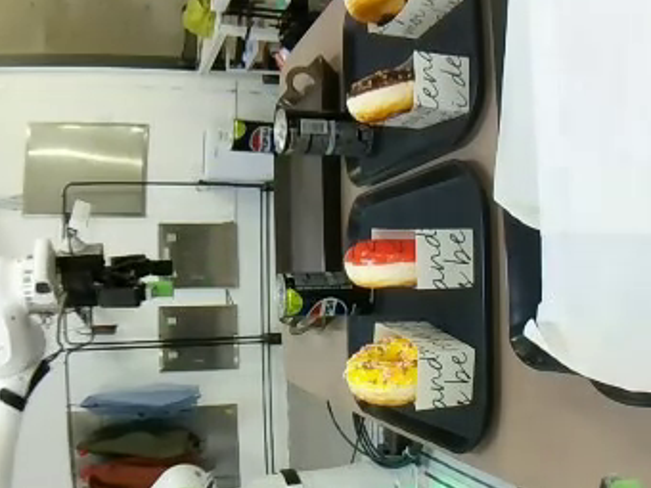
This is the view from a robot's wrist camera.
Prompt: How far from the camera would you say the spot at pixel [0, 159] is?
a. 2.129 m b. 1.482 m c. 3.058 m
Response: c. 3.058 m

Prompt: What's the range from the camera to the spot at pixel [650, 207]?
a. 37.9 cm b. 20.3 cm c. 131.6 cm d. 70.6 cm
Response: a. 37.9 cm

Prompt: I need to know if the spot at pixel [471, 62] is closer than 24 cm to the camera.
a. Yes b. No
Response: b. No

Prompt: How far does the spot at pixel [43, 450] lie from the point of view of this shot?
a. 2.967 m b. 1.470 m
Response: a. 2.967 m

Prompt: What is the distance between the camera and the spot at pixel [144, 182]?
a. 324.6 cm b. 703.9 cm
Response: a. 324.6 cm

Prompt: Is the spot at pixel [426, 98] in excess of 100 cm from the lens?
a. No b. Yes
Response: a. No

